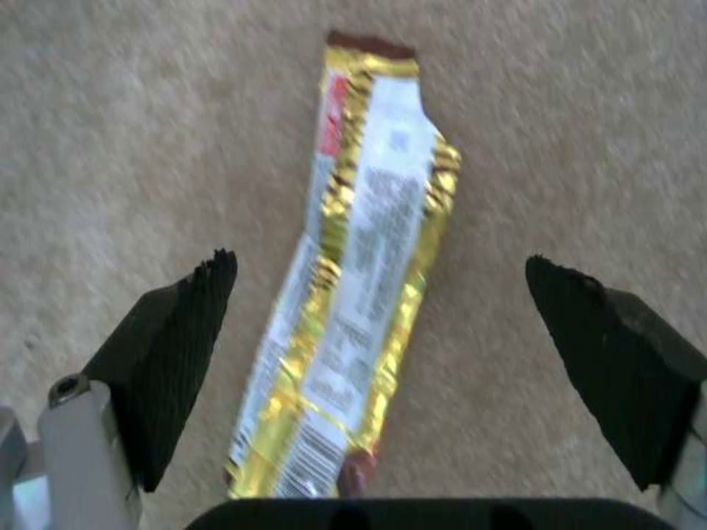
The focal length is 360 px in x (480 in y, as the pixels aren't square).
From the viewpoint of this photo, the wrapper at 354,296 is 18.7 cm away.
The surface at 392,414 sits 20.3 cm from the camera.
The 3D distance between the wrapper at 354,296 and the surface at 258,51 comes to 12.5 cm.
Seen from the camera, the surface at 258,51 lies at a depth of 21.3 cm.
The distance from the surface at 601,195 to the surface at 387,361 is 13.7 cm.
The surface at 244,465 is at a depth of 19.1 cm.
